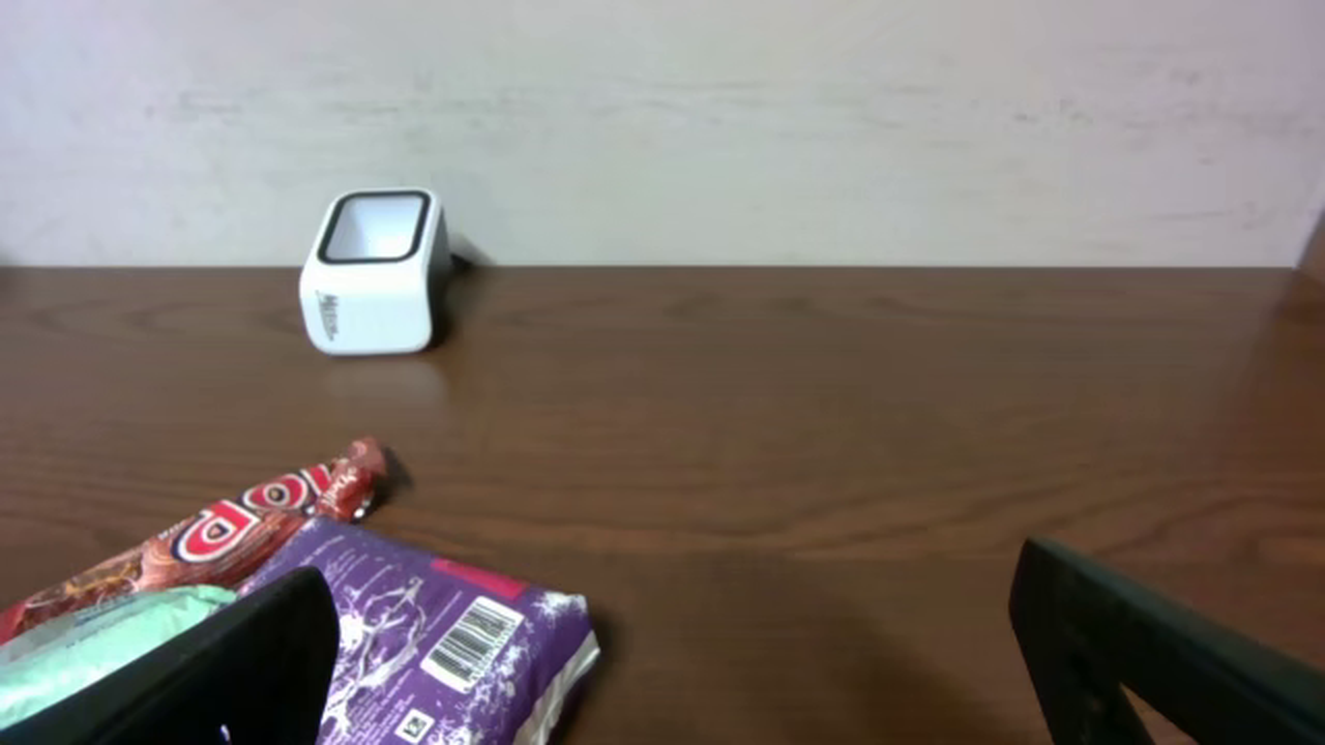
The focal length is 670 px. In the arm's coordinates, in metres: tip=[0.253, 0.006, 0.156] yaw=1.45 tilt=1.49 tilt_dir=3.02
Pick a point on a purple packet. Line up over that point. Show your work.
Purple packet: pixel (466, 654)
Going straight down, the gripper lands: below the image
Offset right in the image ≈ -0.059 m
Offset up in the image ≈ 0.069 m
Image right, in the arm's axes = (cos(yaw), sin(yaw)) = (cos(1.45), sin(1.45)) = (0.121, 0.993)
Image up, in the arm's axes = (-sin(yaw), cos(yaw)) = (-0.993, 0.121)
Move = offset right * image right + offset up * image up = -0.059 * (0.121, 0.993) + 0.069 * (-0.993, 0.121) = (-0.076, -0.050) m
Goal = tip + move = (0.253, 0.006) + (-0.076, -0.050) = (0.177, -0.044) m
Length of the move = sqrt((-0.076)^2 + (-0.050)^2) = 0.091 m
Lined up before the move (within 0.02 m)? 0.091 >= 0.02, so no
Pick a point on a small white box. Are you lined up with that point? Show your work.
Small white box: pixel (365, 303)
Going straight down, the gripper lands: below the image
Offset right in the image ≈ -0.201 m
Offset up in the image ≈ 0.349 m
Image right, in the arm's axes = (cos(yaw), sin(yaw)) = (cos(1.45), sin(1.45)) = (0.121, 0.993)
Image up, in the arm's axes = (-sin(yaw), cos(yaw)) = (-0.993, 0.121)
Move = offset right * image right + offset up * image up = -0.201 * (0.121, 0.993) + 0.349 * (-0.993, 0.121) = (-0.371, -0.157) m
Goal = tip + move = (0.253, 0.006) + (-0.371, -0.157) = (-0.118, -0.151) m
Length of the move = sqrt((-0.371)^2 + (-0.157)^2) = 0.403 m
Lined up (within 0.02 m)? 0.403 >= 0.02, so no
